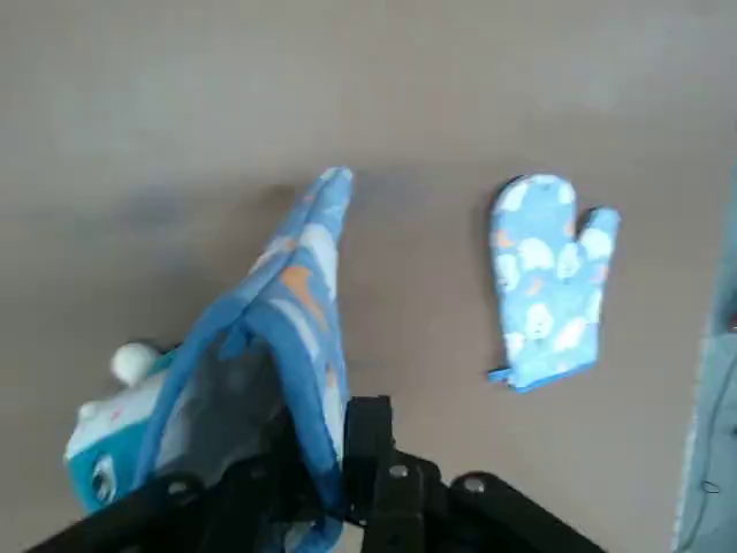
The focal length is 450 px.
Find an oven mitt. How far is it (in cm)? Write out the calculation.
Position in the image: (551, 271)
Edges: (527, 390), (561, 178)
Size in the image = √((561 − 527)² + (390 − 178)²) = 215 px
True size ≈ 25.8 cm
Distance = focal length × true size ÷ size in the image = 450 × 25.8 ÷ 215 = 54.0 cm
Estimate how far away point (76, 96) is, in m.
0.346
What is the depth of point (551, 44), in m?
0.457
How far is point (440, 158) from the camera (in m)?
0.454
